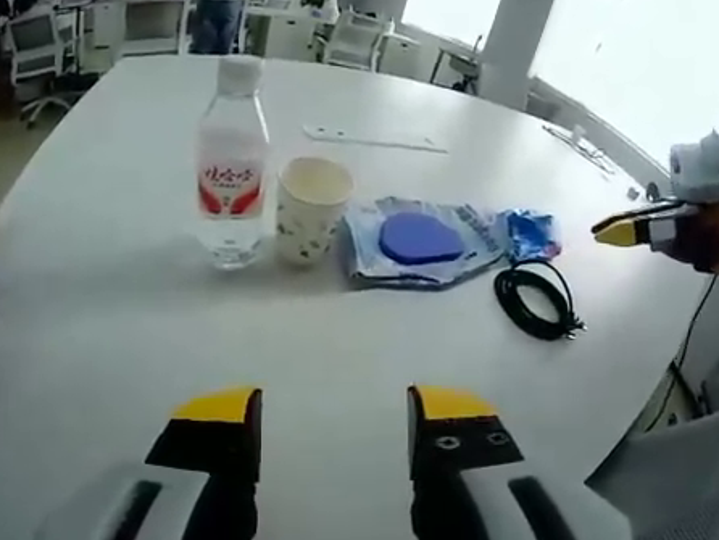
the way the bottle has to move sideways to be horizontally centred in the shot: right.
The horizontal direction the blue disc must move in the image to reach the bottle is left.
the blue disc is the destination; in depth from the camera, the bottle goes farther
